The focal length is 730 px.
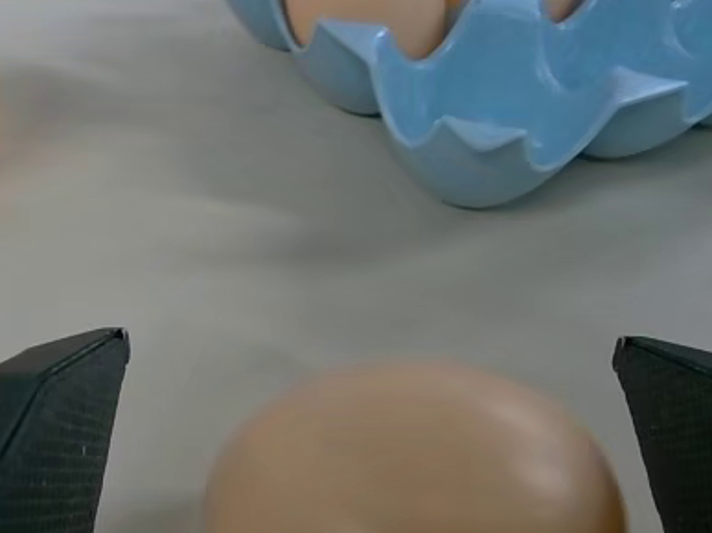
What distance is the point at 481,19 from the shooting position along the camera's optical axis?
0.18 metres

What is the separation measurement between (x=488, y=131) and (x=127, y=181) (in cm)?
8.4

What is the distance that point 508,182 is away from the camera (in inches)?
6.49

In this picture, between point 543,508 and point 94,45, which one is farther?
point 94,45

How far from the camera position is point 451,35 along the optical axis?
0.18m

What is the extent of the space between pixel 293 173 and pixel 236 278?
1.70 inches

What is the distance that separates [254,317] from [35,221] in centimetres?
5.6

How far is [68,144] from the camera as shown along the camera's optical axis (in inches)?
7.14

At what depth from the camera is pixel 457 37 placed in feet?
0.59

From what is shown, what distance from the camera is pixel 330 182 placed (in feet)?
0.59

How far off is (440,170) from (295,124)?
0.05 metres

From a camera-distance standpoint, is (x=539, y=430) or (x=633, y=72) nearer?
(x=539, y=430)

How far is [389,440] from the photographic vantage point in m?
0.08

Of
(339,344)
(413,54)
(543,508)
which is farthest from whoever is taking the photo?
(413,54)

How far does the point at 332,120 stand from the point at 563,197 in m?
0.07

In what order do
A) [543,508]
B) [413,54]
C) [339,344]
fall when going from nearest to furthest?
[543,508] < [339,344] < [413,54]

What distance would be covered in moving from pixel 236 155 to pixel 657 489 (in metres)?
0.13

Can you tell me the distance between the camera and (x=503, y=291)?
153 mm

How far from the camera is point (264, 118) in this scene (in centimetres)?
20.3

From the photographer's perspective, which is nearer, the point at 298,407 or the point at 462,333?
the point at 298,407

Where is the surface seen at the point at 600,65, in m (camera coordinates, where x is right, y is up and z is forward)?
(0.061, 0.051, 0.188)

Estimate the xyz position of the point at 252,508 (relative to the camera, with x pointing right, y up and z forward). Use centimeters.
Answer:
(-1.2, -2.8, 8.2)

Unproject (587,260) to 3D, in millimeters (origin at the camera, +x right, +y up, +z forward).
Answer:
(52, 1, 165)
